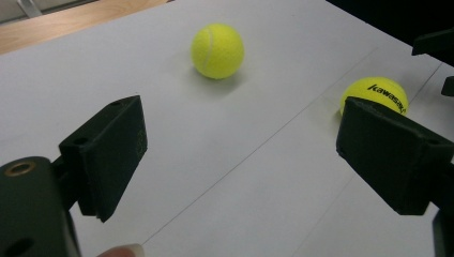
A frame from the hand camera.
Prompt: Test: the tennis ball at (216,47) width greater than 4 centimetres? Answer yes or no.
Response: yes

